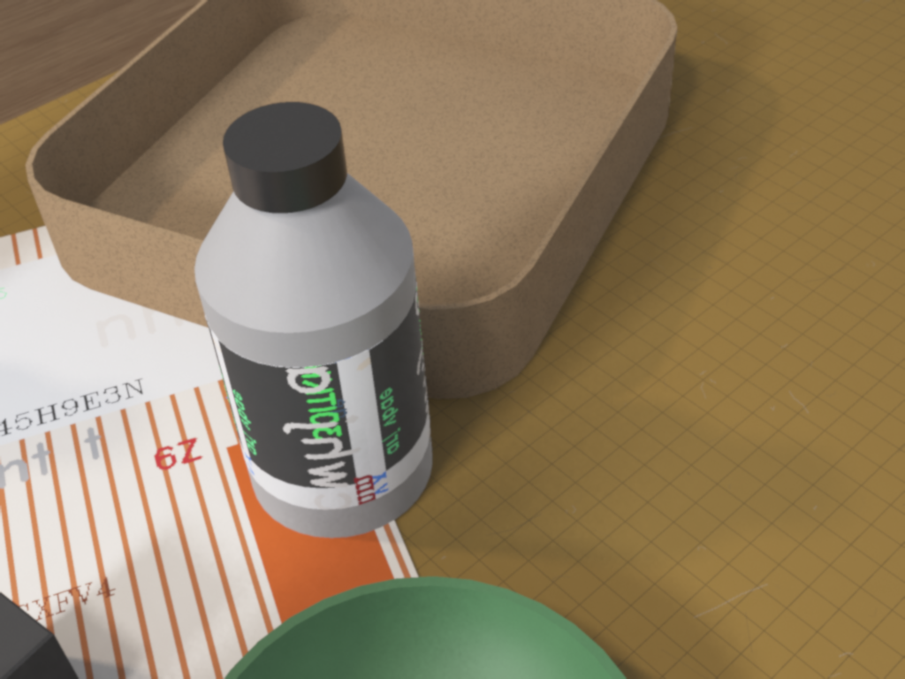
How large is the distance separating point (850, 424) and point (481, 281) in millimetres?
142

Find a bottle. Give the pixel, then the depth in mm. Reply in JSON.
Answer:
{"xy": [315, 328], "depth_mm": 299}

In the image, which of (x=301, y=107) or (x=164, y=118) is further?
(x=164, y=118)

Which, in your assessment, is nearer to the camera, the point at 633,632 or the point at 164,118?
the point at 633,632

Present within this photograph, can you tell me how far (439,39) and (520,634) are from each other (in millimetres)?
336

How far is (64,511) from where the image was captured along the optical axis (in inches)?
14.81

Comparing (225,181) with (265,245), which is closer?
(265,245)

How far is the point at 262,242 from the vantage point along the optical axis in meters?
0.295

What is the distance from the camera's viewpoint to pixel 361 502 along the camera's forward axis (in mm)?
353

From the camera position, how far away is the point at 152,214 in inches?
18.80

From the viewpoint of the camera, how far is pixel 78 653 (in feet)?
1.114

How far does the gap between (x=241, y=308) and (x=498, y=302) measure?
0.103 meters

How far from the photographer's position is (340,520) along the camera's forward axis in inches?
14.08

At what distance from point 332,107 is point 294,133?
240mm

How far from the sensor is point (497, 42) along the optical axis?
0.555 meters

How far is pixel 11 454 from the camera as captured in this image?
394 mm

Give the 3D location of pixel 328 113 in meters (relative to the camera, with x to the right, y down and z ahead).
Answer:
(-0.032, -0.058, 0.297)

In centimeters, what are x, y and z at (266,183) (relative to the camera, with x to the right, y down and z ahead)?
(-4.6, -3.8, 28.4)
